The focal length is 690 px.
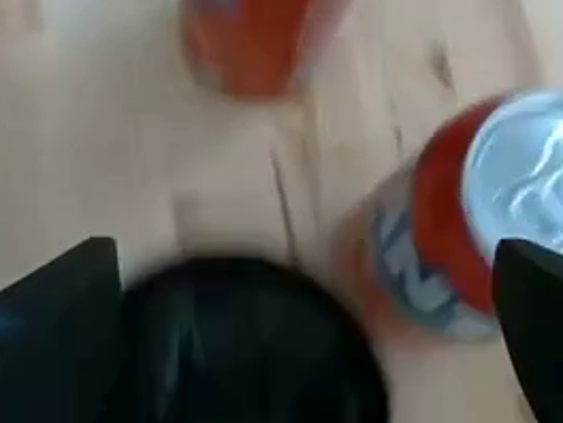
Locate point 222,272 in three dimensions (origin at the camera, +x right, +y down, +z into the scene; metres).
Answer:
(-0.010, 0.010, 0.118)

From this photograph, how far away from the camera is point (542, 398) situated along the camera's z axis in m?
0.096

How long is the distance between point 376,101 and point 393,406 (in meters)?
0.126

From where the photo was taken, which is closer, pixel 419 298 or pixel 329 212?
pixel 419 298

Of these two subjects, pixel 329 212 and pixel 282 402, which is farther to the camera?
pixel 329 212

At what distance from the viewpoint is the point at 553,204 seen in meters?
0.171

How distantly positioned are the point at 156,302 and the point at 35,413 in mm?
41

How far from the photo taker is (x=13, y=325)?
75mm

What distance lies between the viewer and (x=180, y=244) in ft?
0.908

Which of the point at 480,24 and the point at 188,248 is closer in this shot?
the point at 188,248

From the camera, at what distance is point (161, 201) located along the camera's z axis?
0.918 feet

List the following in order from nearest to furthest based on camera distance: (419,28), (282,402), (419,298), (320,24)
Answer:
(282,402)
(419,298)
(320,24)
(419,28)

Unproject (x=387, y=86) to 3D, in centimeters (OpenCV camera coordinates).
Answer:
(4.6, -5.5, 30.7)

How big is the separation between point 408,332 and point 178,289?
0.183m

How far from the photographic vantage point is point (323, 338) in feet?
0.389

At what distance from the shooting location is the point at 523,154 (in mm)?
172

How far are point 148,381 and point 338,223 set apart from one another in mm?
183

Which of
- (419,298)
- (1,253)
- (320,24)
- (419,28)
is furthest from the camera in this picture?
(419,28)

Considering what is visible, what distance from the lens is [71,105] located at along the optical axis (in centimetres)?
28.3

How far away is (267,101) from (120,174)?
2.73 inches

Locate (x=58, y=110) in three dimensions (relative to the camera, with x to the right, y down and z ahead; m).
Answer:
(-0.092, -0.042, 0.282)

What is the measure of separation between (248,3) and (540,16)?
0.578 feet

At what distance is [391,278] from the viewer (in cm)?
21.3
